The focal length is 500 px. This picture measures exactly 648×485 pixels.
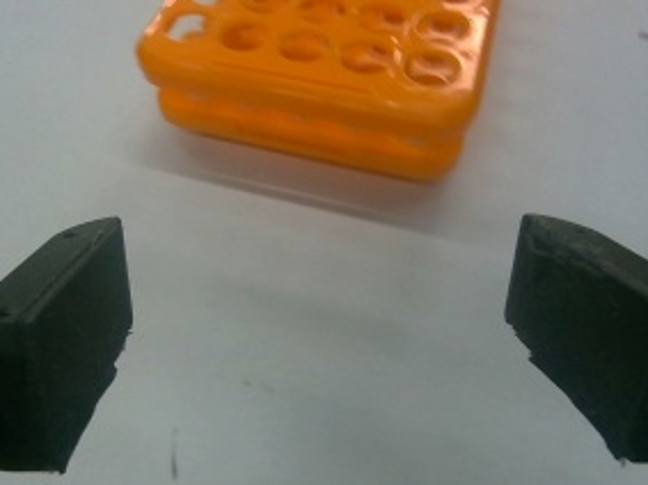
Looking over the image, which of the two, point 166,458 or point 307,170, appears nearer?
point 166,458

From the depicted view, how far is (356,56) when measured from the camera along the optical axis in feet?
0.581

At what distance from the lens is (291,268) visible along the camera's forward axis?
7.27 inches

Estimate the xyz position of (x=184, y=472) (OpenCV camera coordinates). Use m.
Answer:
(-0.043, 0.070, 0.147)

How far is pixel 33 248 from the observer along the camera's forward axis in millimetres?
186

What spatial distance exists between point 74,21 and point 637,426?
299mm

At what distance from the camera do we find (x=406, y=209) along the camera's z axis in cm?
20.0

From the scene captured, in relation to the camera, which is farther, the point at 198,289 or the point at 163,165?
the point at 163,165

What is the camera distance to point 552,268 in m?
0.088

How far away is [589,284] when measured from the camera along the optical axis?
0.081 metres

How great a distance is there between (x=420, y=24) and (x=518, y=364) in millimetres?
124

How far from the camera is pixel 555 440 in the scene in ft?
0.509

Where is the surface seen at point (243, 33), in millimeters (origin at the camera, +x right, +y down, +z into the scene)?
(-30, -78, 184)

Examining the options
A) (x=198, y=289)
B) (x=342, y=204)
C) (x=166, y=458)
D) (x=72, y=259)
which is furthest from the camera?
(x=342, y=204)

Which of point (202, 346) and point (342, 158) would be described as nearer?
point (202, 346)

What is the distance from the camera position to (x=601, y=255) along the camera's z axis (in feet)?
0.274

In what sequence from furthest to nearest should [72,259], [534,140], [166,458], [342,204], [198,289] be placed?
[534,140], [342,204], [198,289], [166,458], [72,259]

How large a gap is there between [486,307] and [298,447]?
80 millimetres

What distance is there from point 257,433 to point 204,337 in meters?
0.038

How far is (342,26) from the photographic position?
184mm

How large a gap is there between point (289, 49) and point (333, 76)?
0.84 inches

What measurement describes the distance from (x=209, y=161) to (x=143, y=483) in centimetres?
12.7

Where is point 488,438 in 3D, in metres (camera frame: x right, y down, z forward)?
(0.050, 0.060, 0.155)
